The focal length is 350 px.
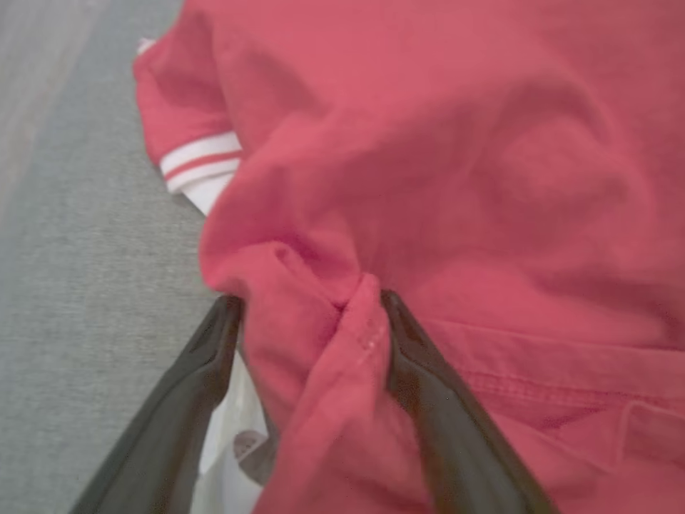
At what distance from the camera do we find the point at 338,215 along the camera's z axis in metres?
0.090

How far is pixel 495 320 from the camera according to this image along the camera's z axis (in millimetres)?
101

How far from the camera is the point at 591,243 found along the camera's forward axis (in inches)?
3.90

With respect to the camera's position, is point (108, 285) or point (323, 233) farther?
point (108, 285)

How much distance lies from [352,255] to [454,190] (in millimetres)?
34

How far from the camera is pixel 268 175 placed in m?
0.083

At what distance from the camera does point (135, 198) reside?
12.9 cm

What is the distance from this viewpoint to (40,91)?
572 mm

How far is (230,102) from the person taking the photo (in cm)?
10.3

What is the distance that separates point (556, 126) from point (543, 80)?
0.50 inches

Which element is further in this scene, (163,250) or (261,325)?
(163,250)

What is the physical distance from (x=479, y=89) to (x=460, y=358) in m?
0.069

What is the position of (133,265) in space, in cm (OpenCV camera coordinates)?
(-7.5, 0.3, 11.8)

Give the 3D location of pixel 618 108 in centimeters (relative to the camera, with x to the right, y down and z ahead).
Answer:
(7.9, -4.3, 10.6)

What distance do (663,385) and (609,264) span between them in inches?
1.28

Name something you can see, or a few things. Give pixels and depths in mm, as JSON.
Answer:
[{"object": "garment", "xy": [457, 179], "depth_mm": 98}]

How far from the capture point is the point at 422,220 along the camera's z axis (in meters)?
0.102
